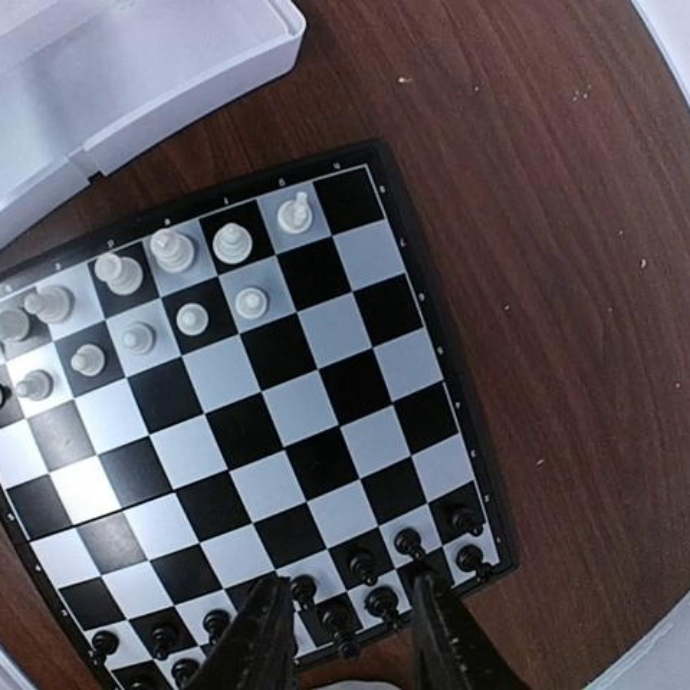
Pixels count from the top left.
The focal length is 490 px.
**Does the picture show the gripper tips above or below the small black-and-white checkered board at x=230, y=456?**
Below

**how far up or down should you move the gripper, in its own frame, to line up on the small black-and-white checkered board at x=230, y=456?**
6.5 centimeters down

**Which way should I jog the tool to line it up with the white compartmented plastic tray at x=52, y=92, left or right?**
Left

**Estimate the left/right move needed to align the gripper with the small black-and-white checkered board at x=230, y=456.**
6.1 centimeters to the left

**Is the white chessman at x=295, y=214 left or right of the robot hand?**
Left

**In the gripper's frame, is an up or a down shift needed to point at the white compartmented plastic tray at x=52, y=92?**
Up

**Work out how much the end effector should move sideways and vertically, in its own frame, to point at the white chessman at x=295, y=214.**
2.6 centimeters to the left / 5.1 centimeters up

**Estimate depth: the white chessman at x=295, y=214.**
22.7 centimeters

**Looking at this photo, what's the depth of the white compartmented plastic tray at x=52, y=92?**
22.7 centimeters

